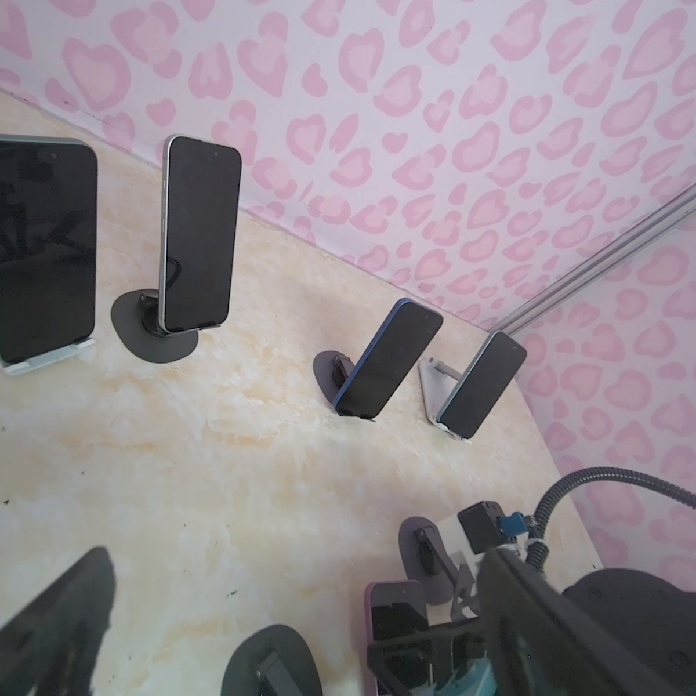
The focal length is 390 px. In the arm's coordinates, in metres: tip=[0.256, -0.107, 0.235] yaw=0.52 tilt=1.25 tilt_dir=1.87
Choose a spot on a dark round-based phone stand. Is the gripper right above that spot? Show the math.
Dark round-based phone stand: at (157, 346)
Going straight down, the gripper lands at: (82, 661)
Offset right in the picture ≈ -0.008 m (measured parallel to the ground, though from here the point appears right of the landing spot)
Offset up in the picture ≈ 0.229 m
Picture right, in the arm's axes = (cos(yaw), sin(yaw)) = (cos(0.52), sin(0.52)) = (0.868, 0.497)
Picture up, in the arm's axes = (-sin(yaw), cos(yaw)) = (-0.497, 0.868)
Move = offset right · picture right + offset up · picture up = -0.008 · (0.868, 0.497) + 0.229 · (-0.497, 0.868) = (-0.121, 0.195) m
Goal = tip + move = (0.256, -0.107) + (-0.121, 0.195) = (0.135, 0.088) m
Length of the move = √((-0.121)² + 0.195²) = 0.229 m
Lined up (within 0.02 m)? 0.229 ≥ 0.02, so no
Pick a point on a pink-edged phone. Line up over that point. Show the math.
Pink-edged phone: at (393, 602)
Going straight down, the gripper lands at: (82, 661)
Offset right in the picture ≈ 0.239 m
Offset up in the picture ≈ 0.044 m
Picture right, in the arm's axes = (cos(yaw), sin(yaw)) = (cos(0.52), sin(0.52)) = (0.868, 0.497)
Picture up, in the arm's axes = (-sin(yaw), cos(yaw)) = (-0.497, 0.868)
Move = offset right · picture right + offset up · picture up = 0.239 · (0.868, 0.497) + 0.044 · (-0.497, 0.868) = (0.186, 0.157) m
Goal = tip + move = (0.256, -0.107) + (0.186, 0.157) = (0.442, 0.050) m
Length of the move = √(0.186² + 0.157²) = 0.243 m
Lined up before the move (within 0.02 m)? 0.243 ≥ 0.02, so no
